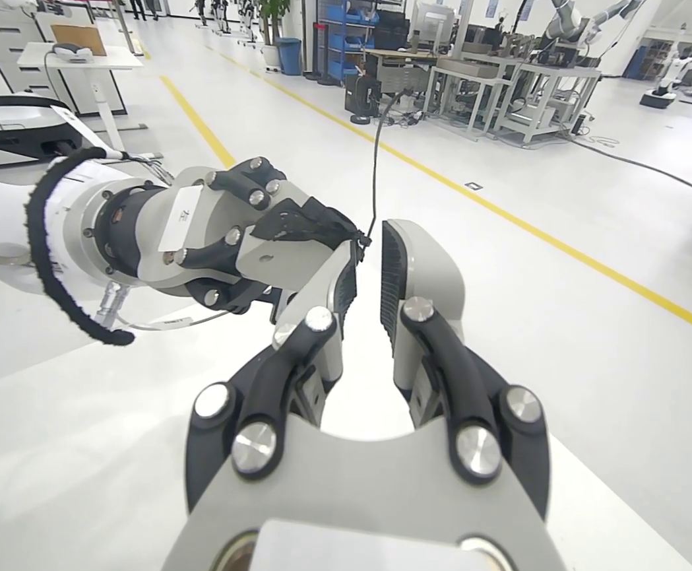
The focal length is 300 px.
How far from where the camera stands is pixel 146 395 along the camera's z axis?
0.411m

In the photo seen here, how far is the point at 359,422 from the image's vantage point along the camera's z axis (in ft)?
1.318

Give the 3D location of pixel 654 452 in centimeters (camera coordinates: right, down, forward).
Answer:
(108.2, 57.3, 104.5)

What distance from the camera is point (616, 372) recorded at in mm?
1243

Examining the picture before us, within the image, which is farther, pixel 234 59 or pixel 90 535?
pixel 234 59

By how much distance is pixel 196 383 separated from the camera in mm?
423

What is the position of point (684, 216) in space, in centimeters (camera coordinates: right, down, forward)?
(280.9, -57.2, 215.1)

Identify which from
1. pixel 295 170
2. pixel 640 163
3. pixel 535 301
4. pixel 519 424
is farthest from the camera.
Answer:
pixel 640 163

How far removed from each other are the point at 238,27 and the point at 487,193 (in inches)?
285.50

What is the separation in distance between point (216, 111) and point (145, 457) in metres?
3.866

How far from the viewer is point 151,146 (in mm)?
2524

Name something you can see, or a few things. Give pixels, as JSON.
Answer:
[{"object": "zip tie", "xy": [373, 164]}]

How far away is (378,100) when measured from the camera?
3.413 m

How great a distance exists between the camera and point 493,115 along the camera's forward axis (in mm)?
3276

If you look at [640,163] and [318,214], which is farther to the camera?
[640,163]

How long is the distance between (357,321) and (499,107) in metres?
3.988

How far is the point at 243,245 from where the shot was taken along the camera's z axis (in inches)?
5.47

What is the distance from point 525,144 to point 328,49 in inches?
135.95
